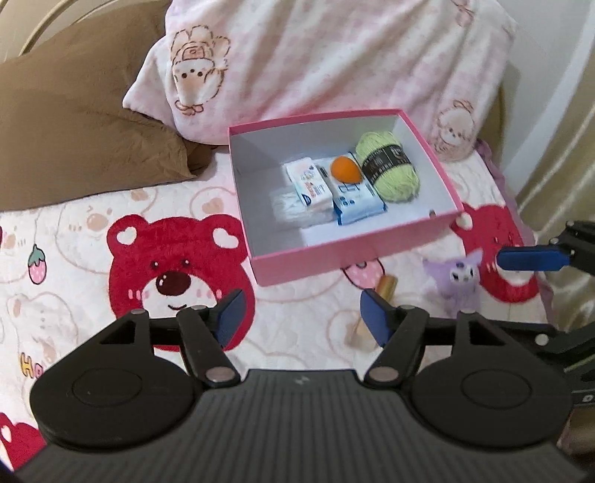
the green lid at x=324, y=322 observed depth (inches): Not found.
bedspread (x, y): x=175, y=268
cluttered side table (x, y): Cluttered side table not visible.
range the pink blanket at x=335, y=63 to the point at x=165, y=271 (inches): 15.8
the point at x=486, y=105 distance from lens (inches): 16.3
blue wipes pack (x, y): x=357, y=204
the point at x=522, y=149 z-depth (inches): 30.3
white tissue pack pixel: x=309, y=182
